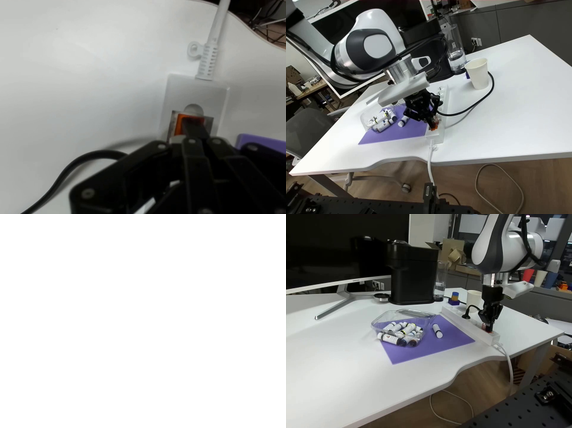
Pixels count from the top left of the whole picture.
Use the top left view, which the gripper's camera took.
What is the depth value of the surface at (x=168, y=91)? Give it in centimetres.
It's roughly 17.7 centimetres from the lens.
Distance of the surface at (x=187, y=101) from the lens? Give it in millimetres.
Estimated at 177 millimetres.
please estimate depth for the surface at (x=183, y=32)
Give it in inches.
That's 7.7 inches.
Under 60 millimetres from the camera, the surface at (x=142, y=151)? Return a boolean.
false
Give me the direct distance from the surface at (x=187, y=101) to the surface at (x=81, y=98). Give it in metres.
About 0.109 metres apart.
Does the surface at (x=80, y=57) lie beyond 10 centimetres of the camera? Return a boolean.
true
